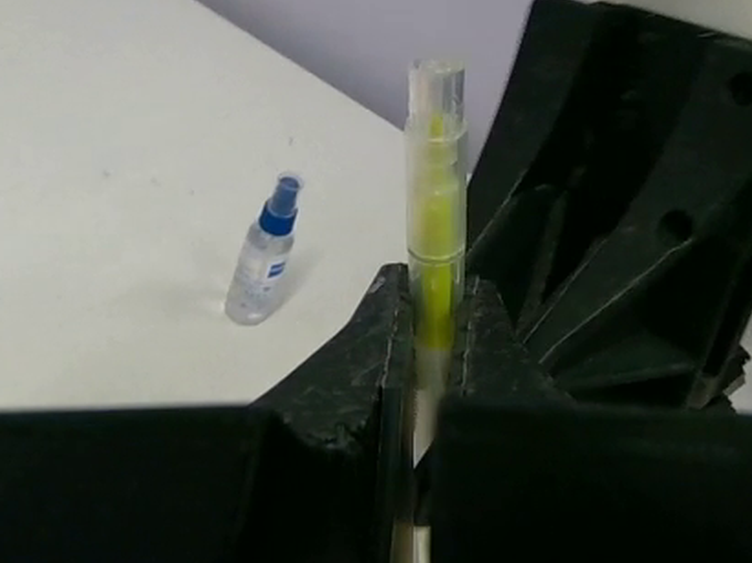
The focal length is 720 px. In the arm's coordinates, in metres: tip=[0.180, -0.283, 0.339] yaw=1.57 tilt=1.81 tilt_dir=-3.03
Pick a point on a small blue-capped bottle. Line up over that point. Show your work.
Small blue-capped bottle: pixel (255, 297)
Spot straight below the gripper: below the picture
Error right in the picture ~ -0.038 m
Error up in the picture ~ 0.262 m
Picture right, in the arm's axes = (cos(yaw), sin(yaw)) = (cos(1.57), sin(1.57)) = (0.001, 1.000)
Picture up, in the arm's axes = (-sin(yaw), cos(yaw)) = (-1.000, 0.001)
Move = error right * picture right + error up * picture up = -0.038 * (0.001, 1.000) + 0.262 * (-1.000, 0.001) = (-0.262, -0.038) m
Goal = tip + move = (0.180, -0.283) + (-0.262, -0.038) = (-0.082, -0.321) m
Distance to move = sqrt((-0.262)**2 + (-0.038)**2) = 0.265 m
Already lined up (within 0.02 m)? 0.265 >= 0.02, so no
